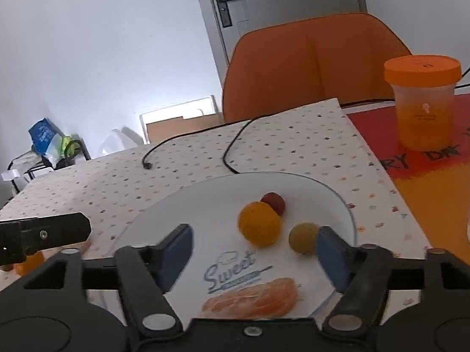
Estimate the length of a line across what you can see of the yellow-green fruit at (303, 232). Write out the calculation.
Actual size ≈ 2.5 cm
Endpoints: (299, 253), (306, 222)
Apparent size = √((306 − 299)² + (253 − 222)²) = 32 px
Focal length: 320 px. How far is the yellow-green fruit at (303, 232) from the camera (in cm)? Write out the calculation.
Distance = focal length × actual size / apparent size = 320 × 2.5 / 32 = 25.0 cm
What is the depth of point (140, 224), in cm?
29.4
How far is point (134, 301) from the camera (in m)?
0.063
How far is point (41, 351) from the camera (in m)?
0.039
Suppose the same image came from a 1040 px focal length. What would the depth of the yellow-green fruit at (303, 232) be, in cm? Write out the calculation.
Distance = focal length × actual size / apparent size = 1040 × 2.5 / 32 = 81.2 cm
